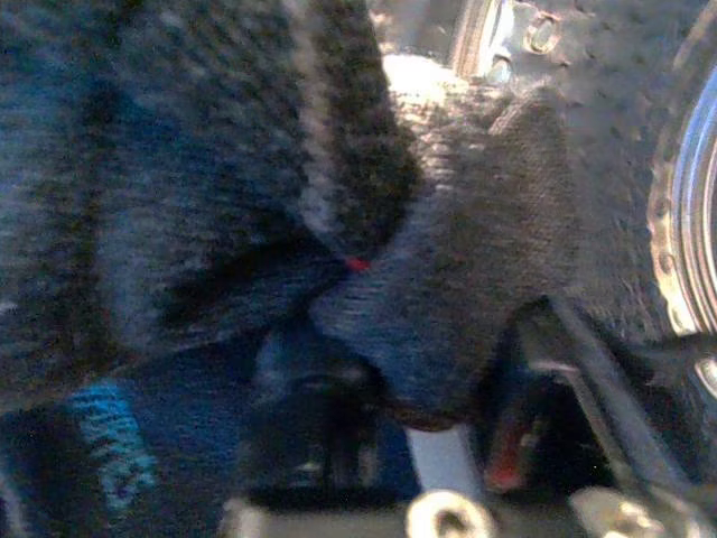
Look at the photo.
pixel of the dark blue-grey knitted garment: (448,280)
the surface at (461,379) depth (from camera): 6.2 cm
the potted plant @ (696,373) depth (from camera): Not in this picture
